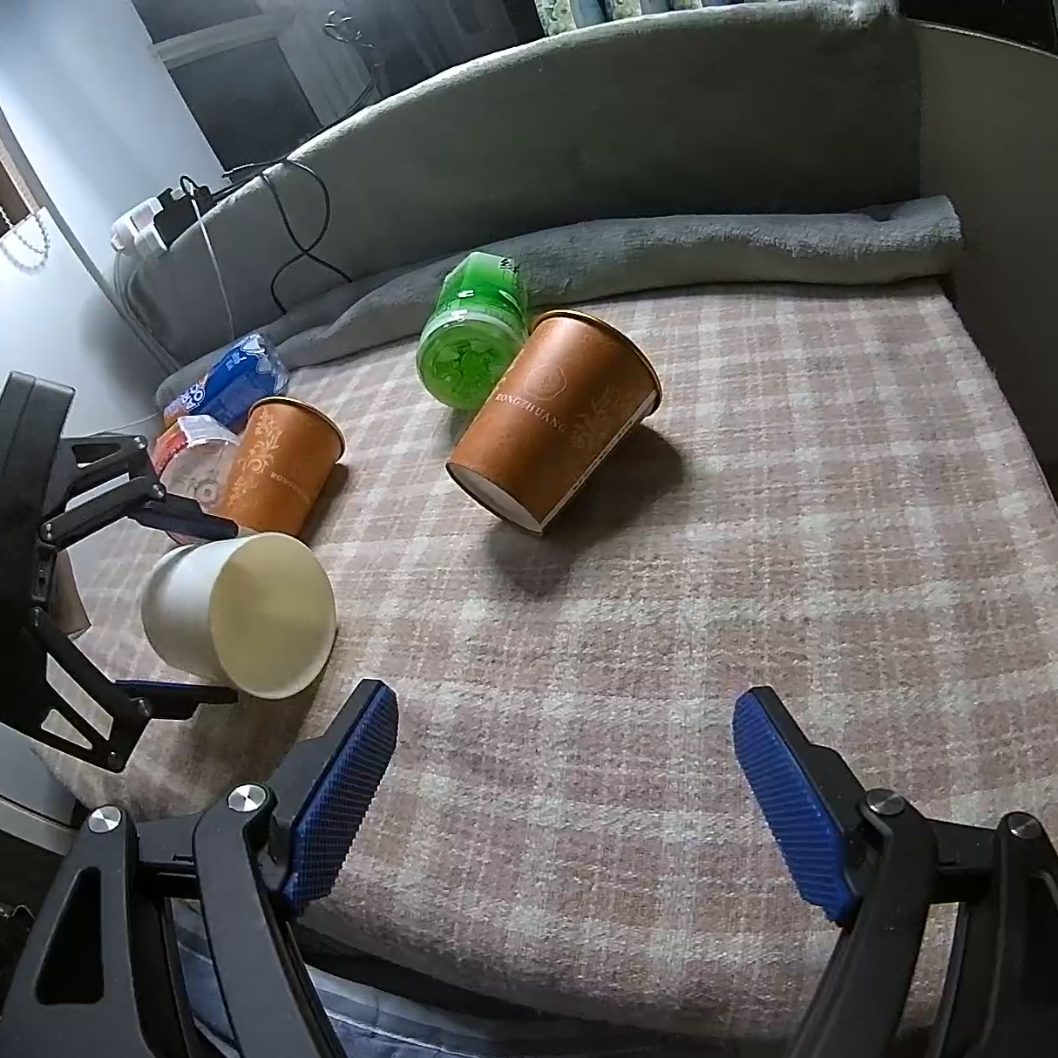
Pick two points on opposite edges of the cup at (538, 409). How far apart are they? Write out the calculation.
Actual span ≈ 5.6 cm
Endpoints: (499, 383), (606, 455)
Span in the image = sqrt((606 - 499)^2 + (455 - 383)^2) = 129 px
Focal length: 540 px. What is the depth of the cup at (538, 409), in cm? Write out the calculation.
Depth = focal length * actual span / span in the image = 540 * 5.6 / 129 = 23.4 cm
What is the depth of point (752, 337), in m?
0.284
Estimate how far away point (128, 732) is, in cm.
16.0
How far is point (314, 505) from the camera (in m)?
0.326
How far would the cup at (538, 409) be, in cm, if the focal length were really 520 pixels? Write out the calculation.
Depth = focal length * actual span / span in the image = 520 * 5.6 / 129 = 22.6 cm
